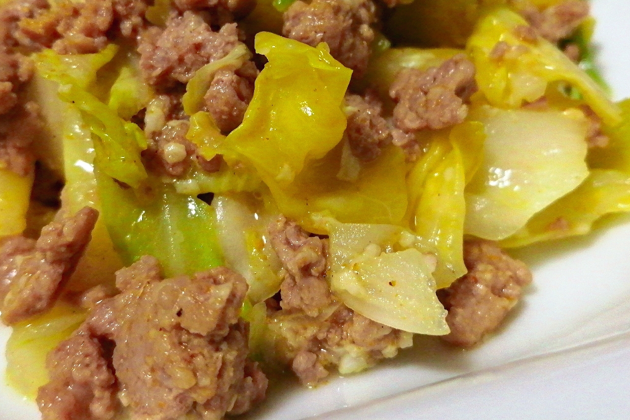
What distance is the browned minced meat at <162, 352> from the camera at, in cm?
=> 13.9 cm.
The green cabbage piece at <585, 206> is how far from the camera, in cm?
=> 17.1 cm.
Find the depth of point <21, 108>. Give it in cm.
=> 17.0 cm.
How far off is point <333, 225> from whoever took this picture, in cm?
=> 15.4 cm.
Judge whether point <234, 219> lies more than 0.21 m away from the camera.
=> No.
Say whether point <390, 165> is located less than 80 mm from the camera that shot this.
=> No.
